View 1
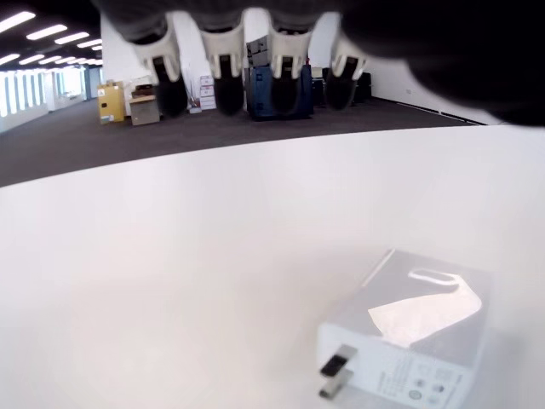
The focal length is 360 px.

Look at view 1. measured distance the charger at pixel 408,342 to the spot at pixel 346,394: 3.4 cm
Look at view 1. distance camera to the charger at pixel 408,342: 10.2 cm
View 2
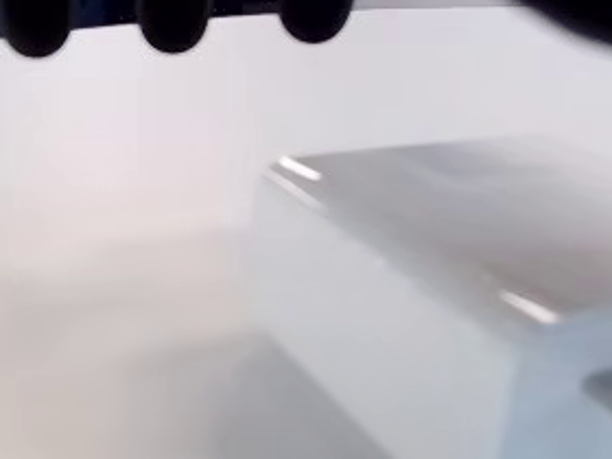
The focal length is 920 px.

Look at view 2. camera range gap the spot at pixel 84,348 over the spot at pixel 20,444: 2.7 cm
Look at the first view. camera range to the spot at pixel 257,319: 16.1 cm
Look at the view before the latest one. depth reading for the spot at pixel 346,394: 11.5 cm
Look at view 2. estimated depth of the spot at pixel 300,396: 12.5 cm
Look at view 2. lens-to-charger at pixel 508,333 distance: 8.4 cm
